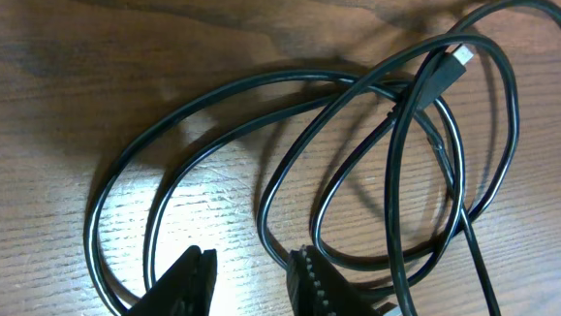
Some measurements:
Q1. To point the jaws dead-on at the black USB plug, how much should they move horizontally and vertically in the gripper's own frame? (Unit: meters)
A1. 0.081 m right, 0.046 m up

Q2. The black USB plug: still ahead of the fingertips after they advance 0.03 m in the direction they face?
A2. yes

